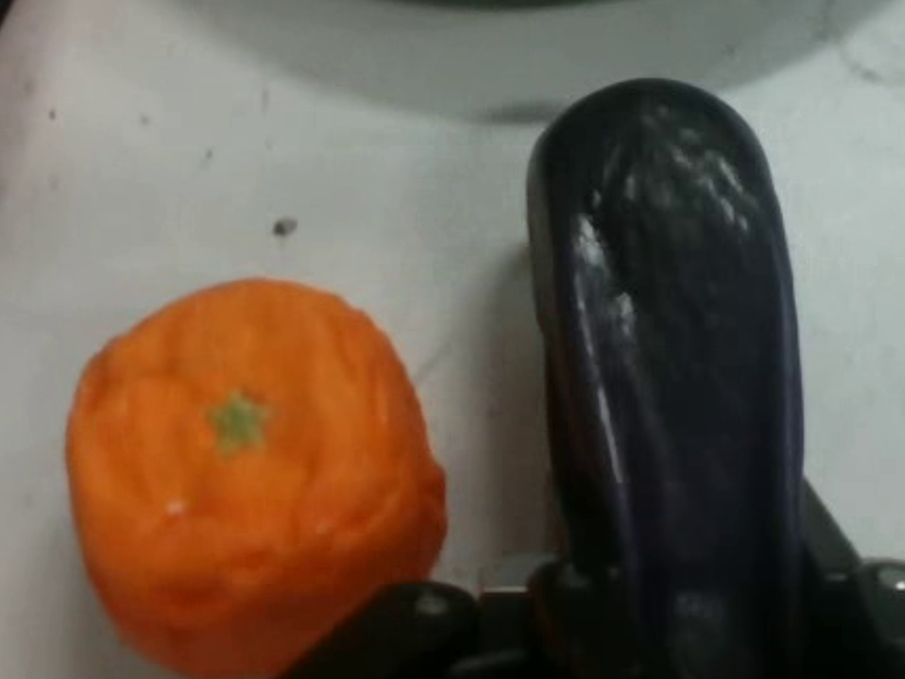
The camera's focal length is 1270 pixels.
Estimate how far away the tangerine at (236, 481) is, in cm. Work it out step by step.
Real span ≈ 5.4 cm
Opposite edges: (84, 558), (414, 393)
Span in the image = sqrt((414 - 84)^2 + (558 - 393)^2) = 369 px
Distance from the camera = focal length * real span / span in the image = 1270 * 5.4 / 369 = 18.6 cm
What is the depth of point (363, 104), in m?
0.257
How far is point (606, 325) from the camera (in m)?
0.166
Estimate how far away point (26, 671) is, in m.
0.220
